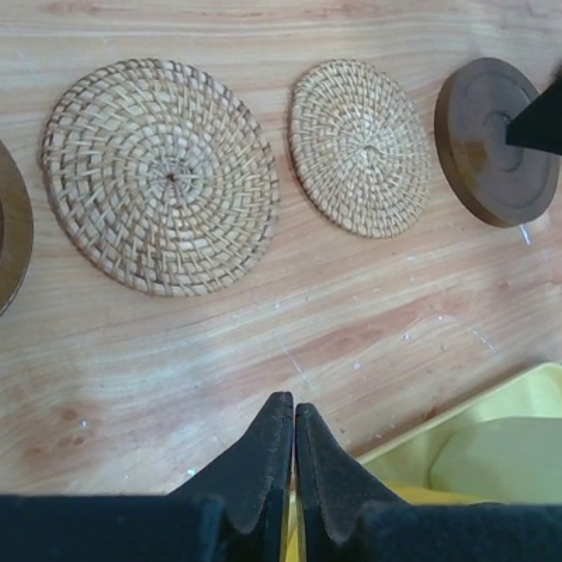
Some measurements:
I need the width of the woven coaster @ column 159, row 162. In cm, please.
10.6 cm
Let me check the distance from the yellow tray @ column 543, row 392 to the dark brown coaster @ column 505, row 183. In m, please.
0.140 m
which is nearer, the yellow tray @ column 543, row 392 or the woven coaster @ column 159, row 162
the woven coaster
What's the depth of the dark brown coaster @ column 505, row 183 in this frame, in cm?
35.3 cm
